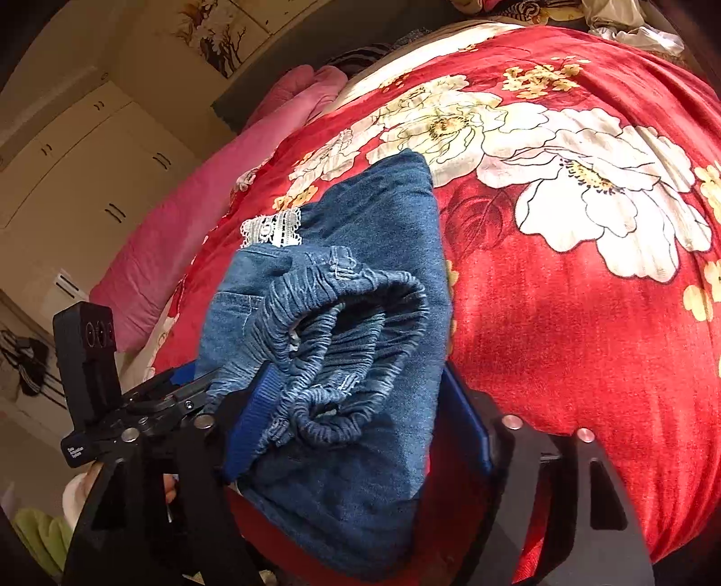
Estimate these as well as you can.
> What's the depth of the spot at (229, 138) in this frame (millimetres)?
2163 millimetres
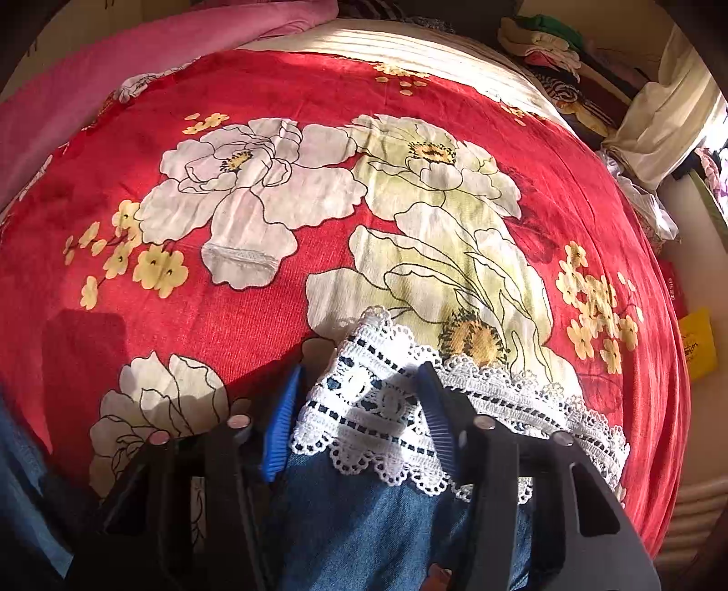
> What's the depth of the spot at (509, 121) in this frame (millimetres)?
279 millimetres
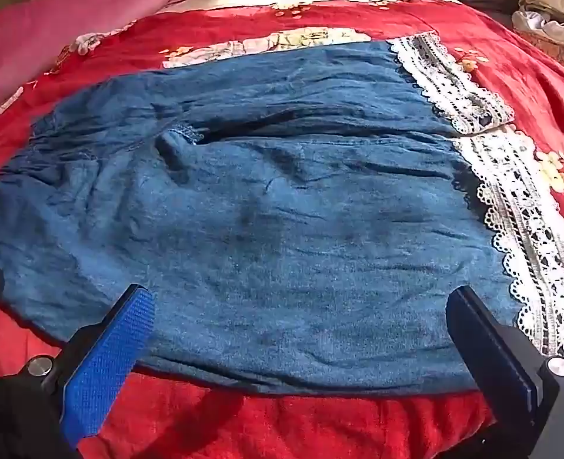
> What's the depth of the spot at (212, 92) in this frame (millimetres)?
357 millimetres
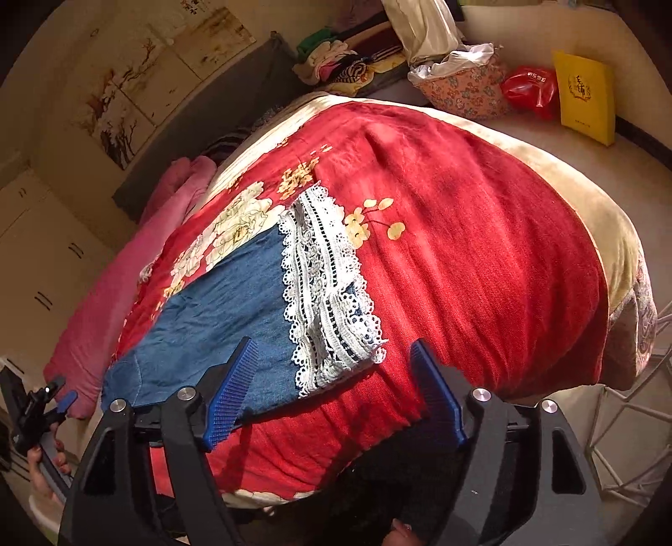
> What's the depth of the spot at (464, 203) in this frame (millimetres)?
177 millimetres
